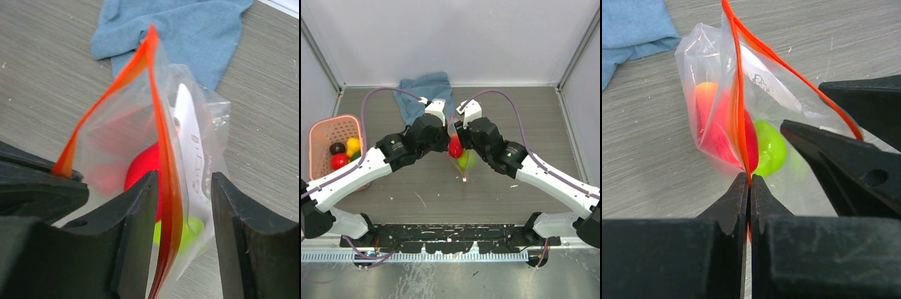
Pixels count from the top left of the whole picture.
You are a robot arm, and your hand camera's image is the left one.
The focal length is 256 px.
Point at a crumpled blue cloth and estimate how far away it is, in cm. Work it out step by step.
Position in the image: (179, 20)
Opposite edges: (98, 20), (239, 39)
Size in the image = sqrt((239 - 98)^2 + (39 - 20)^2) = 142 px
Real size ≈ 26.0 cm
Depth = focal length * real size / size in the image = 256 * 26.0 / 142 = 46.9 cm
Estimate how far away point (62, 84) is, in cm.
42.5
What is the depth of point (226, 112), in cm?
43.4
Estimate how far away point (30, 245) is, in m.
0.04
